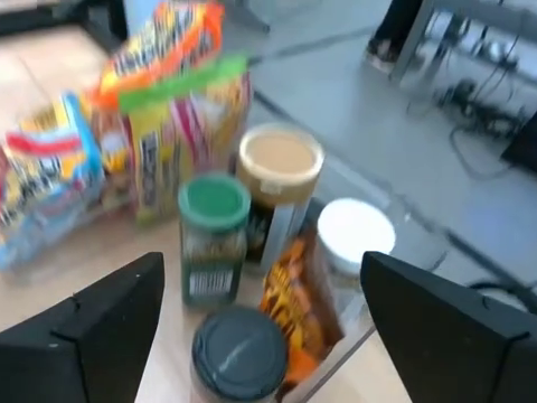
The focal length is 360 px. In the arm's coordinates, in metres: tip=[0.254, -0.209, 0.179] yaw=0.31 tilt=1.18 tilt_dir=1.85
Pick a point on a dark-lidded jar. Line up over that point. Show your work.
Dark-lidded jar: pixel (236, 353)
Spot straight below the gripper: (237, 367)
Offset right in the image ~ 0.000 m
Offset up in the image ~ 0.006 m
Image right, in the arm's axes = (cos(yaw), sin(yaw)) = (cos(0.31), sin(0.31)) = (0.952, 0.305)
Image up, in the arm's axes = (-sin(yaw), cos(yaw)) = (-0.305, 0.952)
Move = offset right * image right + offset up * image up = 0.000 * (0.952, 0.305) + 0.006 * (-0.305, 0.952) = (-0.002, 0.006) m
Goal = tip + move = (0.254, -0.209) + (-0.002, 0.006) = (0.252, -0.203) m
Distance to move = sqrt((-0.002)**2 + 0.006**2) = 0.006 m
Lined up to begin with (within 0.02 m)? 0.006 < 0.02, so yes
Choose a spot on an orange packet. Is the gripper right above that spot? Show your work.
Orange packet: pixel (297, 294)
Spot straight below the gripper: (237, 367)
Offset right in the image ~ 0.033 m
Offset up in the image ~ 0.041 m
Image right, in the arm's axes = (cos(yaw), sin(yaw)) = (cos(0.31), sin(0.31)) = (0.952, 0.305)
Image up, in the arm's axes = (-sin(yaw), cos(yaw)) = (-0.305, 0.952)
Move = offset right * image right + offset up * image up = 0.033 * (0.952, 0.305) + 0.041 * (-0.305, 0.952) = (0.019, 0.049) m
Goal = tip + move = (0.254, -0.209) + (0.019, 0.049) = (0.273, -0.160) m
Distance to move = sqrt(0.019**2 + 0.049**2) = 0.053 m
Lined up (within 0.02 m)? 0.053 >= 0.02, so no
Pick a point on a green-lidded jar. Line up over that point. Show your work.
Green-lidded jar: pixel (215, 236)
Spot straight below the gripper: (237, 367)
Offset right in the image ~ -0.011 m
Offset up in the image ~ 0.079 m
Image right, in the arm's axes = (cos(yaw), sin(yaw)) = (cos(0.31), sin(0.31)) = (0.952, 0.305)
Image up, in the arm's axes = (-sin(yaw), cos(yaw)) = (-0.305, 0.952)
Move = offset right * image right + offset up * image up = -0.011 * (0.952, 0.305) + 0.079 * (-0.305, 0.952) = (-0.035, 0.072) m
Goal = tip + move = (0.254, -0.209) + (-0.035, 0.072) = (0.219, -0.137) m
Distance to move = sqrt((-0.035)**2 + 0.072**2) = 0.080 m
Lined up to begin with (within 0.02 m)? 0.080 >= 0.02, so no
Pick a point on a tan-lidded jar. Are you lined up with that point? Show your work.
Tan-lidded jar: pixel (279, 169)
Spot straight below the gripper: (237, 367)
Offset right in the image ~ 0.029 m
Offset up in the image ~ 0.125 m
Image right, in the arm's axes = (cos(yaw), sin(yaw)) = (cos(0.31), sin(0.31)) = (0.952, 0.305)
Image up, in the arm's axes = (-sin(yaw), cos(yaw)) = (-0.305, 0.952)
Move = offset right * image right + offset up * image up = 0.029 * (0.952, 0.305) + 0.125 * (-0.305, 0.952) = (-0.011, 0.128) m
Goal = tip + move = (0.254, -0.209) + (-0.011, 0.128) = (0.243, -0.081) m
Distance to move = sqrt((-0.011)**2 + 0.128**2) = 0.128 m
Lined up (within 0.02 m)? 0.128 >= 0.02, so no
